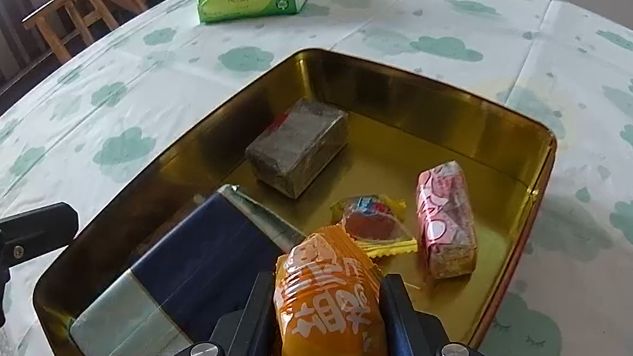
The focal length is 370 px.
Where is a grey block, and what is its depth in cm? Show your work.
Location: (298, 145)
Endpoints: (278, 124), (325, 167)
Size in the image = √((325 - 278)² + (167 - 124)²) = 64 px
Physical size ≈ 3.8 cm
Distance = focal length × physical size / size in the image = 370 × 3.8 / 64 = 22.0 cm
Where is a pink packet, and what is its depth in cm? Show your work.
Location: (446, 221)
Endpoints: (417, 224), (473, 216)
Size in the image = √((473 - 417)² + (224 - 216)²) = 57 px
Physical size ≈ 2.6 cm
Distance = focal length × physical size / size in the image = 370 × 2.6 / 57 = 16.9 cm
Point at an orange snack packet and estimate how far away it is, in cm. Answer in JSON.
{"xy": [329, 320], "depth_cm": 9.4}
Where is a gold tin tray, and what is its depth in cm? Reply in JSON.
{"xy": [451, 95], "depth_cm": 19.6}
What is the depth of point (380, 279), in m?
0.116
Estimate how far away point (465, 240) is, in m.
0.150
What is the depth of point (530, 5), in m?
0.380
